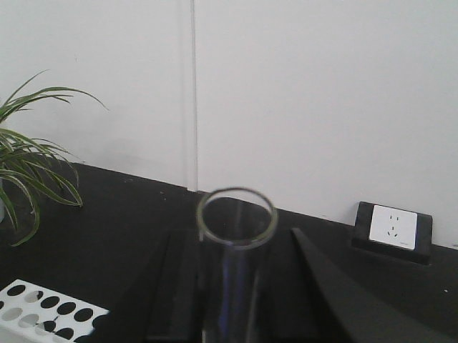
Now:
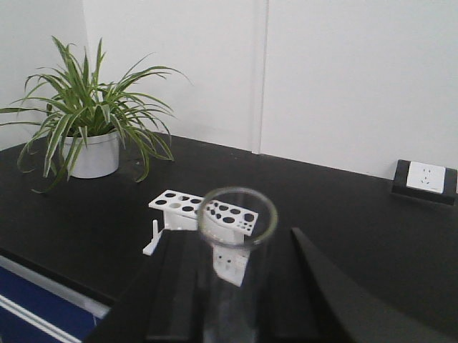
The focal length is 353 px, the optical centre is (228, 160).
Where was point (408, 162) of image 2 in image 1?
[371, 205]
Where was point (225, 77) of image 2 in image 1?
[149, 98]
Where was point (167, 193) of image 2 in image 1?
[15, 286]
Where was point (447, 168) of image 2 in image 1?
[420, 215]
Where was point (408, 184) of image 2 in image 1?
[371, 237]
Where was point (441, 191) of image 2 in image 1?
[412, 248]
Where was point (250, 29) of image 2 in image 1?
[173, 39]
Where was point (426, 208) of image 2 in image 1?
[394, 271]
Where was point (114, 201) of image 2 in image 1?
out of view
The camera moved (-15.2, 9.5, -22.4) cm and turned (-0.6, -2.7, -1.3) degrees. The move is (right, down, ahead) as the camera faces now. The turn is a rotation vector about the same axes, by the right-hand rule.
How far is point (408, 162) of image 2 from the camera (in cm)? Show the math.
Same point in image 1: (371, 205)
Lens distortion: small
Without the rotation = (371, 205) rotated by (0.6, 2.7, 1.3) degrees = (389, 206)
Shift in y = 206 − 162 = 44 px
Pixels from centre = 206 − 160 = 46 px
Depth = (focal length × move down − pixels from centre × move ahead) ÷ shift = (353 × 9.5 − 46 × (-22.4)) ÷ 44 = (3353.5 − (-1030.4)) ÷ 44 = 4383.9 ÷ 44 = 99.6 cm
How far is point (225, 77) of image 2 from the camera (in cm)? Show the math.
Same point in image 1: (149, 98)
Lens distortion: small
Without the rotation = (149, 98) rotated by (0.6, 2.7, 1.3) degrees = (168, 93)
Shift in x = 168 − 225 = -57 px
Pixels from centre = 168 − 228 = -60 px
Depth = (focal length × move right − pixels from centre × move ahead) ÷ shift = (353 × (-15.2) − (-60) × (-22.4)) ÷ (-57) = (-5365.6 − 1344) ÷ (-57) = -6709.6 ÷ (-57) = 117.7 cm
